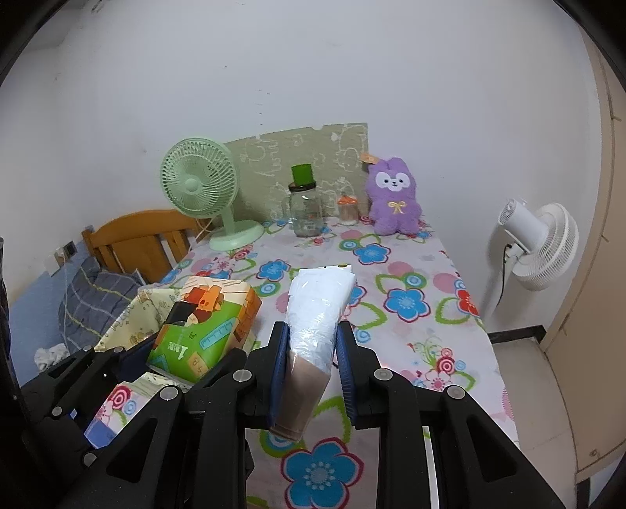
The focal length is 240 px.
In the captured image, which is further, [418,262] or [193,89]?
[193,89]

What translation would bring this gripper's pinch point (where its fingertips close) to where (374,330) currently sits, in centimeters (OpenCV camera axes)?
(9.3, 5.6, 21.3)

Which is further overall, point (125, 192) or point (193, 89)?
point (125, 192)

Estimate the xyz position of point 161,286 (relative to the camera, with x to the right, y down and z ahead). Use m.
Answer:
(-0.386, 0.047, 0.536)

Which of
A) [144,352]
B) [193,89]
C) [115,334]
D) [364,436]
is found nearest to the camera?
[144,352]

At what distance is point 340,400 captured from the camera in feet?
0.845

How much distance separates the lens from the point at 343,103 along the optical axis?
54.5 cm

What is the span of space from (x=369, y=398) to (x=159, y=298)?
38.1cm

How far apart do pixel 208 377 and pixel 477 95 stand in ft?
2.771

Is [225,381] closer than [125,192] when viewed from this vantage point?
Yes

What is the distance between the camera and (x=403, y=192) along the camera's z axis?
0.554 m

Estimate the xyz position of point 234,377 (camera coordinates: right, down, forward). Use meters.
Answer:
(-0.027, 0.038, 0.076)

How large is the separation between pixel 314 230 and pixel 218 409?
58.3 centimetres

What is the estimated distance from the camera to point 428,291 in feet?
1.285

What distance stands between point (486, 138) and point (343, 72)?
46.2cm

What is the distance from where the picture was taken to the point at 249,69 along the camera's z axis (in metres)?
0.508

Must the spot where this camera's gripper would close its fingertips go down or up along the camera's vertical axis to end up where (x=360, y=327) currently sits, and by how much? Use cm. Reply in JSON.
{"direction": "down", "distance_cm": 5.2}

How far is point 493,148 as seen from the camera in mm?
515

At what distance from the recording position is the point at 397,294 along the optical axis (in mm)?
400

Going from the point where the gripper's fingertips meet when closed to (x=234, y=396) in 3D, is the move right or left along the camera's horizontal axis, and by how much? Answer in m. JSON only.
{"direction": "left", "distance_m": 0.025}

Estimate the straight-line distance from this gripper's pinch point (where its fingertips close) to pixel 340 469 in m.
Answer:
0.182

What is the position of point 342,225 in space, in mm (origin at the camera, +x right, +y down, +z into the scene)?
(88, -120, 669)

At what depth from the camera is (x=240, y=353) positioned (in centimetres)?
12.6

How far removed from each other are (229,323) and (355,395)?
0.083 meters

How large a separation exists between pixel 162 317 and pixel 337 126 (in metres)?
0.631

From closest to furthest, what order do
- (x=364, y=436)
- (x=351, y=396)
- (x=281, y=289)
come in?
(x=351, y=396)
(x=364, y=436)
(x=281, y=289)

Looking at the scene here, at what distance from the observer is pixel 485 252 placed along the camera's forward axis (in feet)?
2.314
